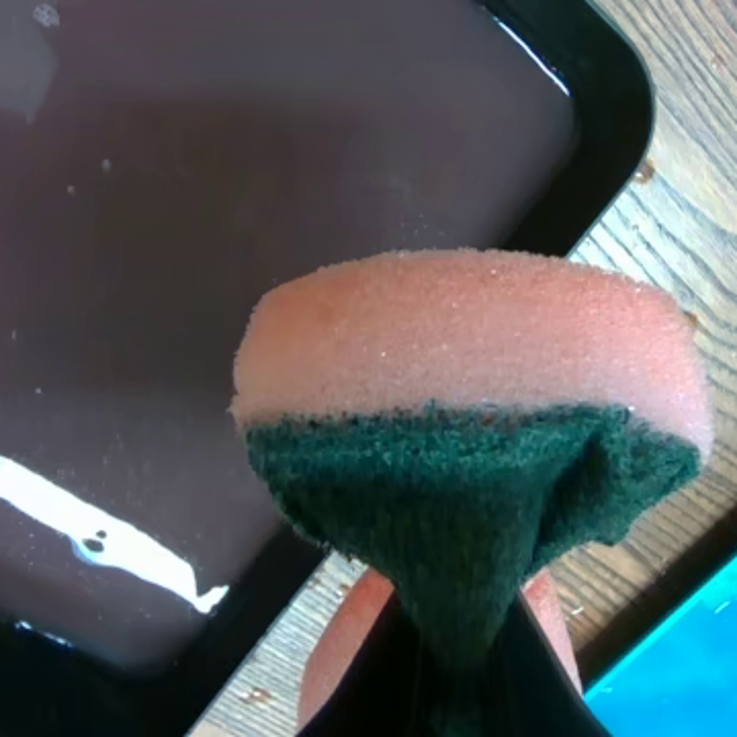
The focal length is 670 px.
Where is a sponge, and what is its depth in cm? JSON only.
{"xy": [473, 410], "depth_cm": 6.6}
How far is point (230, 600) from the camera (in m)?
0.241
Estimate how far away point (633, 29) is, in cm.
20.9
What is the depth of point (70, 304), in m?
0.203
